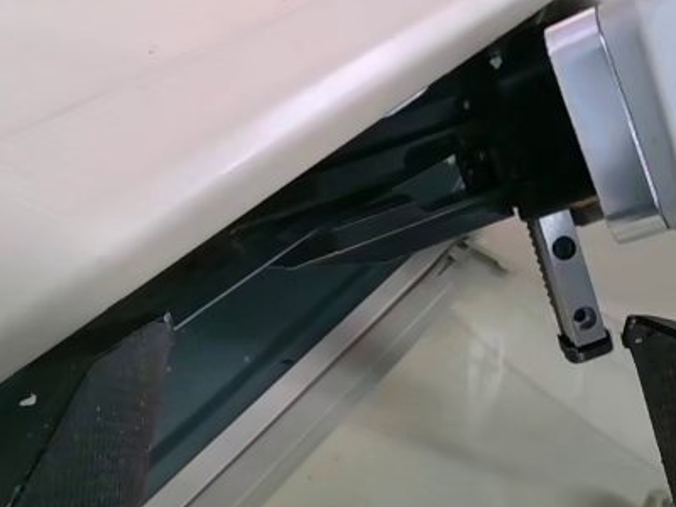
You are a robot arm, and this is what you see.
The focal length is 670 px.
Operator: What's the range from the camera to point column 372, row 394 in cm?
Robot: 27.7 cm.
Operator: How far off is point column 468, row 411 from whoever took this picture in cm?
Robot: 27.6 cm.
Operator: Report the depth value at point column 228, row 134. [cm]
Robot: 8.3 cm.
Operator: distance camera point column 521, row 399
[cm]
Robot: 28.3 cm.
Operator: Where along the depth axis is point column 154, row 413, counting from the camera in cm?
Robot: 9.2 cm.
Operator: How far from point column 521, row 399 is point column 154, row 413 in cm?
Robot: 22.2 cm.
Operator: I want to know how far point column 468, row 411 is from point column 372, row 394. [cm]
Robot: 4.1 cm.
